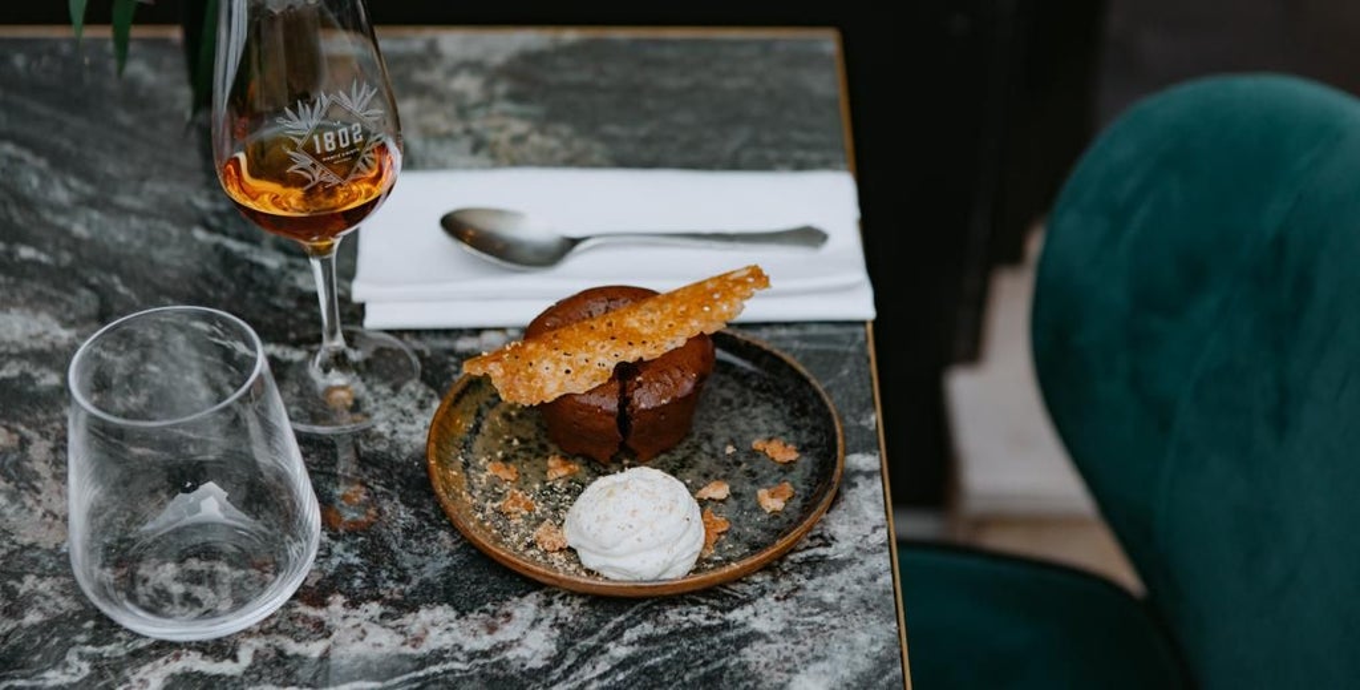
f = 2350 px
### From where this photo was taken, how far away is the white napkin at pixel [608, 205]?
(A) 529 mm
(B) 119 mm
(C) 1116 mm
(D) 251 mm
(C)

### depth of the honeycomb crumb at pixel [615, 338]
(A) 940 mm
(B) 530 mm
(A)

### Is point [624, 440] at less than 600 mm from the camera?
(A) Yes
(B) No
(B)

